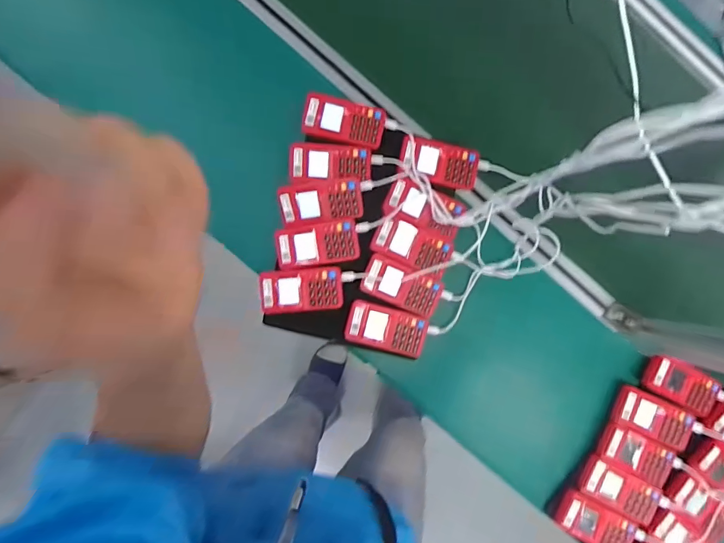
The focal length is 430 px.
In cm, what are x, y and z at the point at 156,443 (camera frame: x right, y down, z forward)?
(-15.2, 12.7, 32.4)

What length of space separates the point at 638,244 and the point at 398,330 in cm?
47.0

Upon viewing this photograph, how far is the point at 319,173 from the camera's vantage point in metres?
0.64

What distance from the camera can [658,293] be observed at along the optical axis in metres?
0.73

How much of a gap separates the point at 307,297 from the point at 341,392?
0.79m

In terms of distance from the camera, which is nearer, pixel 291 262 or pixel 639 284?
pixel 291 262

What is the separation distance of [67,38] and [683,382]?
1151 mm

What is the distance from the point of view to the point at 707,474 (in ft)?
2.16

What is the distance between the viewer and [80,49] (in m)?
0.72

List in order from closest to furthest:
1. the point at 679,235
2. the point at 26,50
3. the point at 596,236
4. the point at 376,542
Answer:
the point at 376,542 < the point at 26,50 < the point at 679,235 < the point at 596,236

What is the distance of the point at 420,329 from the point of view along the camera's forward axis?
65.0cm

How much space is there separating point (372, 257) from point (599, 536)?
55.5cm

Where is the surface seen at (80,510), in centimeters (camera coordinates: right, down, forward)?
(-16.4, 13.9, 25.8)

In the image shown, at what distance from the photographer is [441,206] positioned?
24.76 inches

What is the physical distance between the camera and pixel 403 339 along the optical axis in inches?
25.44

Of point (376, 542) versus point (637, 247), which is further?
point (637, 247)

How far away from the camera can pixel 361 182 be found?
63.2cm

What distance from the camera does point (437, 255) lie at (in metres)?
0.65

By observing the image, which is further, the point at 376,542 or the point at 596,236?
the point at 596,236

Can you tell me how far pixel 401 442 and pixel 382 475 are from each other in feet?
0.26

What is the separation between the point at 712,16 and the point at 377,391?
118.2cm

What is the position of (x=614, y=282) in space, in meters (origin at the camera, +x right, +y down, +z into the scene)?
(0.470, 0.020, 0.771)

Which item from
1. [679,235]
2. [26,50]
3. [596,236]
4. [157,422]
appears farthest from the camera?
[596,236]
